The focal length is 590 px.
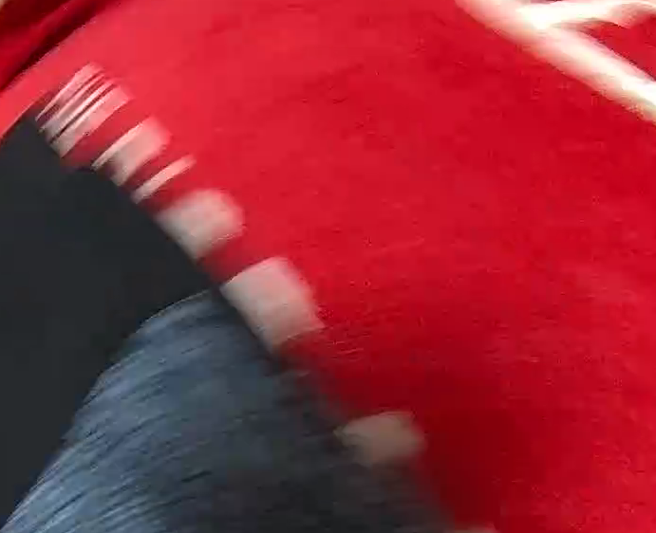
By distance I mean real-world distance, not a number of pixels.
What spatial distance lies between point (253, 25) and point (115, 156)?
8.8 centimetres

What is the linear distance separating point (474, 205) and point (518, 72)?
5.9cm

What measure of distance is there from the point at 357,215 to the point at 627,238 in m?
0.066

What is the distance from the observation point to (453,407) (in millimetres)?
113

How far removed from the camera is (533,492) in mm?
102

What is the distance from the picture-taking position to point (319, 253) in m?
0.140

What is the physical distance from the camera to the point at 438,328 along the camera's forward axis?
0.406ft

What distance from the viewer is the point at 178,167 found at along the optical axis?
0.176 metres

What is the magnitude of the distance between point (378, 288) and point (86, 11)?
1.371 feet

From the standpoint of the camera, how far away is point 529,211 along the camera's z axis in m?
0.137

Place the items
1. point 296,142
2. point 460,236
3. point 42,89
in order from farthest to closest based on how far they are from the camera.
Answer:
point 42,89
point 296,142
point 460,236

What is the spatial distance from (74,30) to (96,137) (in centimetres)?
28.0

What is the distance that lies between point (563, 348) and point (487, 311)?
18 mm

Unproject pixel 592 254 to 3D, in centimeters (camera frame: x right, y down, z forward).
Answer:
(6.1, -0.6, 12.8)

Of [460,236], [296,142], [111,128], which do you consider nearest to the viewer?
[460,236]

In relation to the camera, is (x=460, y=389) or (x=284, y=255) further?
(x=284, y=255)

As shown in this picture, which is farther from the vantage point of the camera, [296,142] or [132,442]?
[296,142]

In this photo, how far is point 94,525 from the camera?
0.096 m

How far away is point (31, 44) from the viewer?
1.339 ft

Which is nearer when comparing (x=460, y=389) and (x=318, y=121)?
(x=460, y=389)

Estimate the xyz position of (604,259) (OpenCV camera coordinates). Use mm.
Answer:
(64, -5, 127)

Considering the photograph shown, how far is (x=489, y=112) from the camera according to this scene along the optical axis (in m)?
0.160

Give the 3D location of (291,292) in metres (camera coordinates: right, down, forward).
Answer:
(-0.008, 0.006, 0.135)
